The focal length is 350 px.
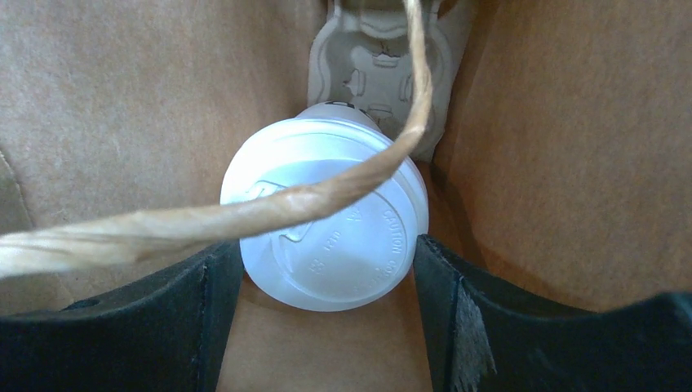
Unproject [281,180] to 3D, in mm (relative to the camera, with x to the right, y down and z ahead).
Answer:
(-26, -7, 141)

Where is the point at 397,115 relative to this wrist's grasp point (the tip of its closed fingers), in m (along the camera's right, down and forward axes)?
(0.044, -0.076, 0.099)

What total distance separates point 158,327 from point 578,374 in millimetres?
81

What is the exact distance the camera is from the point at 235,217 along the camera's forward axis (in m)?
0.14

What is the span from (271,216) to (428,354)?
0.257 feet

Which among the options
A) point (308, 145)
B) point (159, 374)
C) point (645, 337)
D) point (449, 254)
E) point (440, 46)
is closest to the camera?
point (645, 337)

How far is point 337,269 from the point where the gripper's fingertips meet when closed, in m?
0.01

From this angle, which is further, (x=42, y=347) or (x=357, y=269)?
(x=357, y=269)

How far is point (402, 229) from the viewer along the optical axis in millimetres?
144

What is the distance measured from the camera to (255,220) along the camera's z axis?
0.14 m

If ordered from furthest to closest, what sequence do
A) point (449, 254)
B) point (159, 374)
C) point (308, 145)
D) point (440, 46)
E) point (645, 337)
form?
point (440, 46) > point (308, 145) > point (449, 254) > point (159, 374) > point (645, 337)

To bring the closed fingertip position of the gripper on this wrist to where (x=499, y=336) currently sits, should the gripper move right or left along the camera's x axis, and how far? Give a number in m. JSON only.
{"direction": "right", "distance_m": 0.038}

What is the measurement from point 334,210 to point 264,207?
0.03 m

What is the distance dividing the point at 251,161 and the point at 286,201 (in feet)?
0.07

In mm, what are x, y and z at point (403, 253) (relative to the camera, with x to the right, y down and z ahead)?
(24, 22, 147)

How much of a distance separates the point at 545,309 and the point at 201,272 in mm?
88

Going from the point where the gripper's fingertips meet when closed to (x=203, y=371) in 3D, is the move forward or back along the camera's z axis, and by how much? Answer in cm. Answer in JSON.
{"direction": "back", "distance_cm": 4.6}

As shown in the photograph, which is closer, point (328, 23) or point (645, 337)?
point (645, 337)

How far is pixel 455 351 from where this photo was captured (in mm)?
96

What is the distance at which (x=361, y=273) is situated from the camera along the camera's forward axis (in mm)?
151

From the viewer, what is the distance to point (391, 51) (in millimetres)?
236

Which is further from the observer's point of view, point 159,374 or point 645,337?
point 159,374

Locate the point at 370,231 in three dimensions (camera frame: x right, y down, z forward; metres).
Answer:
(0.010, 0.013, 0.145)

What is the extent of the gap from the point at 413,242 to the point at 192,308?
8.6 centimetres

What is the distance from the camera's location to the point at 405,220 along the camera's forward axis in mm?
142

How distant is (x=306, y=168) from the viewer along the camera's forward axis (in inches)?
5.43

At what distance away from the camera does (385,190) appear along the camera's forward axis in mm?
140
